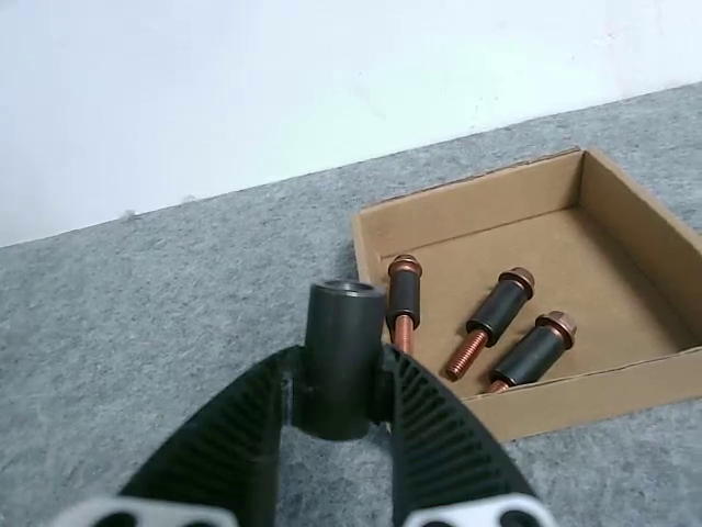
Which lies at a shorter distance from the camera: pixel (x=327, y=46) or the dark held sleeve @ (x=341, y=356)?
dark held sleeve @ (x=341, y=356)
Which lies at a shorter distance from the camera: pixel (x=550, y=318) or pixel (x=92, y=413)?
pixel (x=550, y=318)
Which lies at a shorter distance from the camera: pixel (x=248, y=30) or pixel (x=409, y=236)?
pixel (x=409, y=236)
For this image, determine the depth of pixel (x=258, y=273). Report lengths in centimetres. Number only.
35.4
does pixel (x=518, y=35) sit further than 19 centimeters away from the lens
yes
For the log: distance between pixel (x=409, y=236) and the dark held sleeve @ (x=341, y=356) (centimetres)? Number only.
20.4
